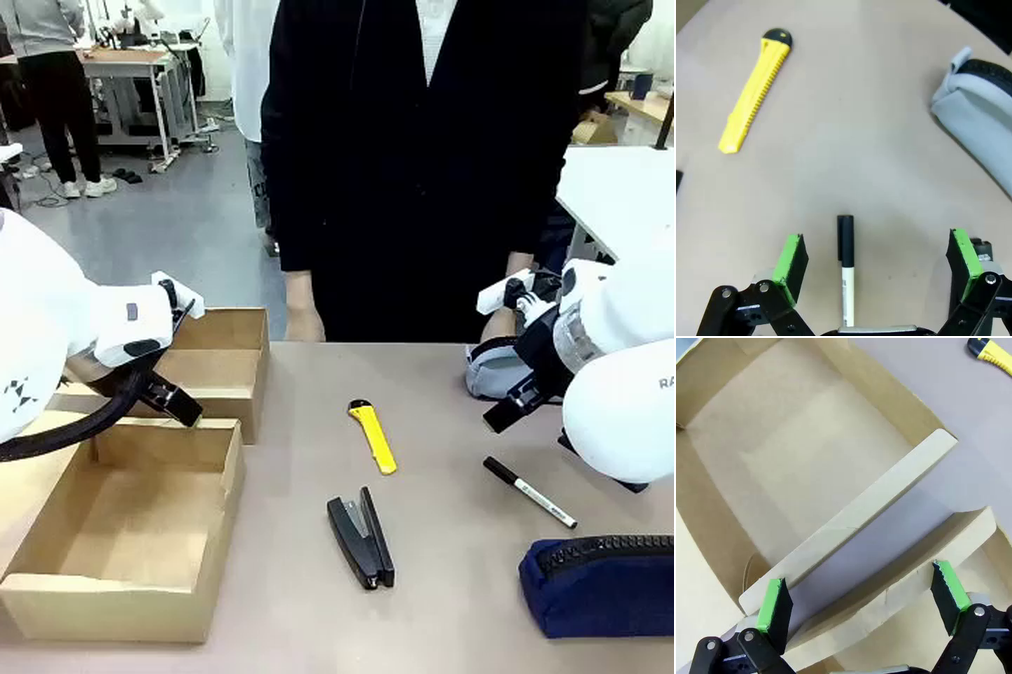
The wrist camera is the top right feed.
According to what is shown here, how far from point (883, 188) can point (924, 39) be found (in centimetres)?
19.0

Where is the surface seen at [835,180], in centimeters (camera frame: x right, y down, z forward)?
(-0.8, 1.2, 24.9)

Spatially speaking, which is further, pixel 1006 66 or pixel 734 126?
pixel 1006 66

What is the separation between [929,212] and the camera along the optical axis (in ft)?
0.820

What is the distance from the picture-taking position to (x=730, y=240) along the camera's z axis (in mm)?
237

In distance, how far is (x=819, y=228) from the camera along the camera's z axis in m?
0.243

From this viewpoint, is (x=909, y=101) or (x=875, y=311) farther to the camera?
(x=909, y=101)

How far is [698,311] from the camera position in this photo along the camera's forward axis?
22.4 cm

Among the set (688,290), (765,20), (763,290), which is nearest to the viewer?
(763,290)

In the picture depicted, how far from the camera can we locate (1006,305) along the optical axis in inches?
3.09

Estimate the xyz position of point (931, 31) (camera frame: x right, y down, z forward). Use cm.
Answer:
(10.8, -17.5, 27.9)

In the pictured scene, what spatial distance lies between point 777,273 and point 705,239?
17.3 cm

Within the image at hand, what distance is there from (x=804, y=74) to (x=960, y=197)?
21.3cm

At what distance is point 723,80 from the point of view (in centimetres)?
25.7

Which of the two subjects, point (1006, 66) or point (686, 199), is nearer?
point (686, 199)

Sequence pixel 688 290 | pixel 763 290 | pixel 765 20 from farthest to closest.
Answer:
1. pixel 765 20
2. pixel 688 290
3. pixel 763 290

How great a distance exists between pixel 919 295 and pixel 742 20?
0.385 m

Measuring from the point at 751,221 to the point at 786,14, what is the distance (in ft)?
0.804

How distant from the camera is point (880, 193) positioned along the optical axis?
0.250m

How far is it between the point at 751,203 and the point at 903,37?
0.833 ft

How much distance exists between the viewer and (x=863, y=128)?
0.844 feet

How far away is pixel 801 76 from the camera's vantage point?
26.1 centimetres

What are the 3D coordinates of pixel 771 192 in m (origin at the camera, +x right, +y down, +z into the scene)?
(-0.072, 0.023, 0.245)
